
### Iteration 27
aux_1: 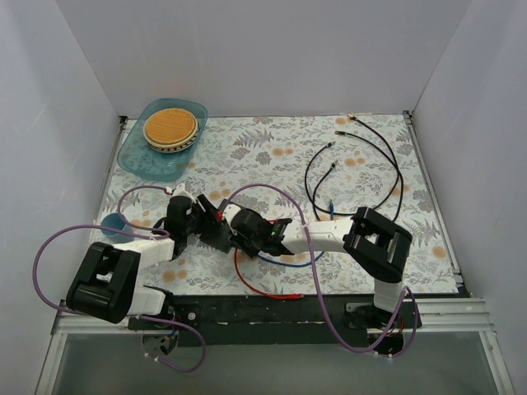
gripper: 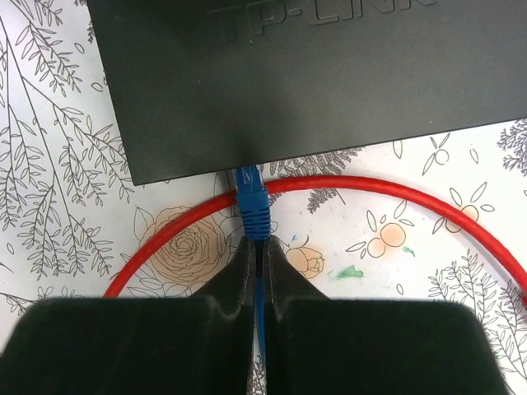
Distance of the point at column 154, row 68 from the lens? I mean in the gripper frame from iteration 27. ~11.2 centimetres
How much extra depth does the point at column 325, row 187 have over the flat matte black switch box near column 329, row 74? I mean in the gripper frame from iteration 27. ~3.4 centimetres

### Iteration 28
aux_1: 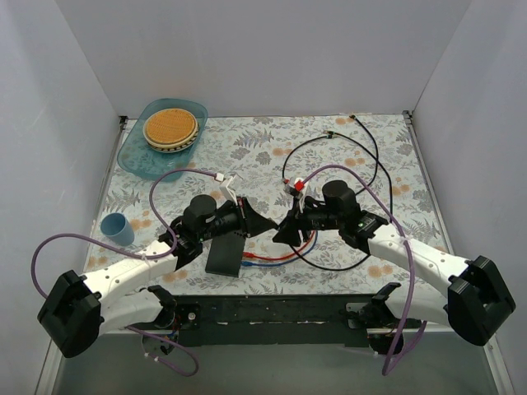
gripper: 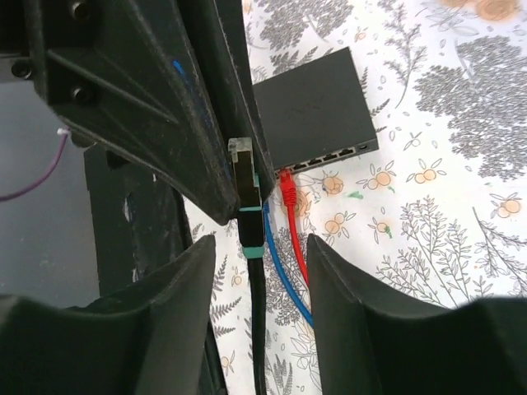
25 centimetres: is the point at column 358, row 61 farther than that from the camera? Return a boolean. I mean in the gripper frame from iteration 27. False
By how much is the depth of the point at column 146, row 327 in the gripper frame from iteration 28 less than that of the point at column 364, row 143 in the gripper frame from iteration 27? 5.6 centimetres
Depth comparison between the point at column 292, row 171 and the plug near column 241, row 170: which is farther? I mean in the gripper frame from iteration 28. The point at column 292, row 171
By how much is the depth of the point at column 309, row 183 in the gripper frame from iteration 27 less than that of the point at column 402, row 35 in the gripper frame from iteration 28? 16.6 centimetres
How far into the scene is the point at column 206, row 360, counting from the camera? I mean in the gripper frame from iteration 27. ~3.5 centimetres
